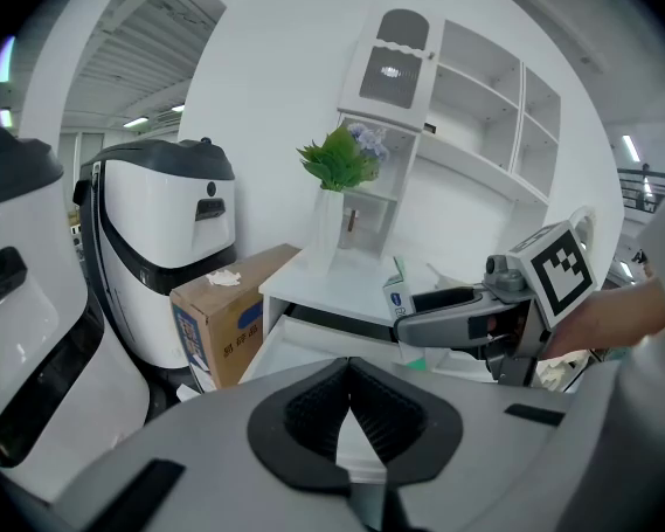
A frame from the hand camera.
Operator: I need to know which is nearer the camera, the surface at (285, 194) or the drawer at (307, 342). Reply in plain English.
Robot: Looking at the surface at (285, 194) and the drawer at (307, 342), what sits nearer the lens is the drawer at (307, 342).
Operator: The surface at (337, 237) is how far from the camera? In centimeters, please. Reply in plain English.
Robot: The picture puts the surface at (337, 237) at a depth of 42.6 cm.
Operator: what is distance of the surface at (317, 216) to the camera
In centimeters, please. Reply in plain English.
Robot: The surface at (317, 216) lies at roughly 40.1 cm from the camera.
